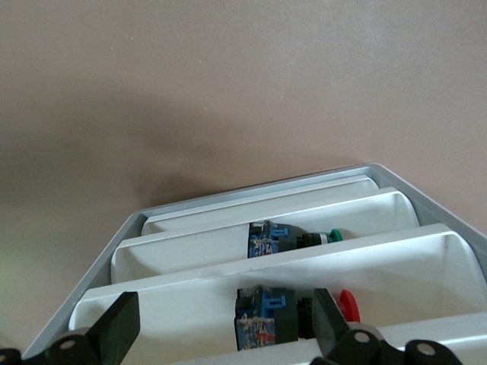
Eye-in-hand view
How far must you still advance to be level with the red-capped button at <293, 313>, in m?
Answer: About 0.010 m.
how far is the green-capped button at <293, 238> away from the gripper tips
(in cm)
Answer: About 8.7 cm.
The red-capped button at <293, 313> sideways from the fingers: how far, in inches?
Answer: Maybe 1.5 in to the right.
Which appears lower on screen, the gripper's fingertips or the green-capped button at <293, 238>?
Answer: The gripper's fingertips are lower in the picture.
